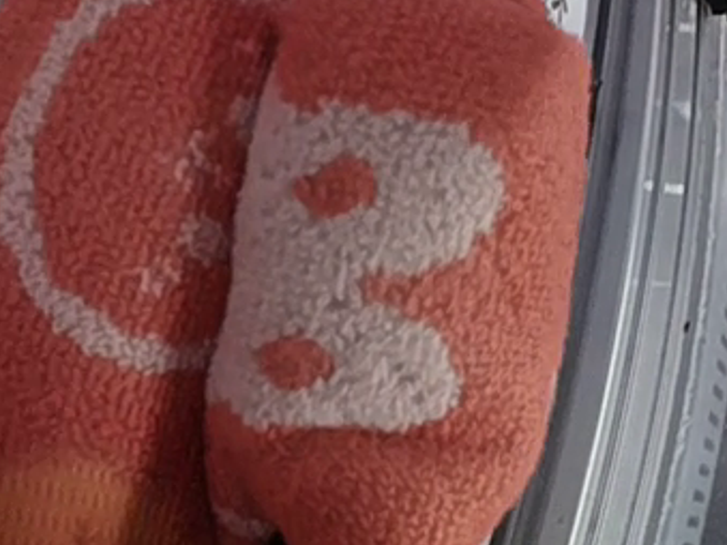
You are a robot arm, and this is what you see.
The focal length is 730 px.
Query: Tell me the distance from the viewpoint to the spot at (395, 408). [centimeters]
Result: The camera is 7.8 centimeters from the spot at (395, 408).
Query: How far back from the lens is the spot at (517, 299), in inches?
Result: I'd say 3.2 inches.
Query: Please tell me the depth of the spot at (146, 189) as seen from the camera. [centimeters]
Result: Approximately 7.9 centimeters.
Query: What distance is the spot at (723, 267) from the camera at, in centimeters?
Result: It's roughly 28.1 centimeters from the lens.
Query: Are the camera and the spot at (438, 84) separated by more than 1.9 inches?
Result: Yes.
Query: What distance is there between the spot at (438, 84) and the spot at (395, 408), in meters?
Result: It comes to 0.035 meters.
